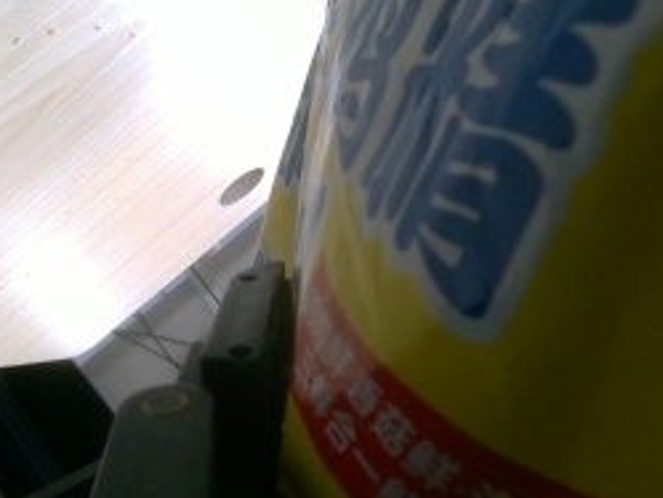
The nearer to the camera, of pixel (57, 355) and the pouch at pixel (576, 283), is the pouch at pixel (576, 283).
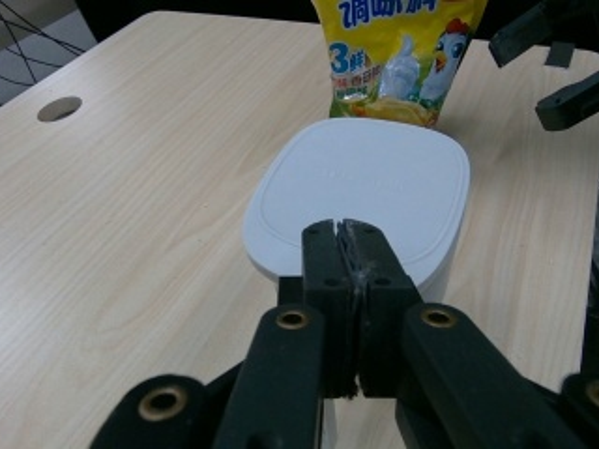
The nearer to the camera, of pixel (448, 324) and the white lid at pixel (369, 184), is pixel (448, 324).
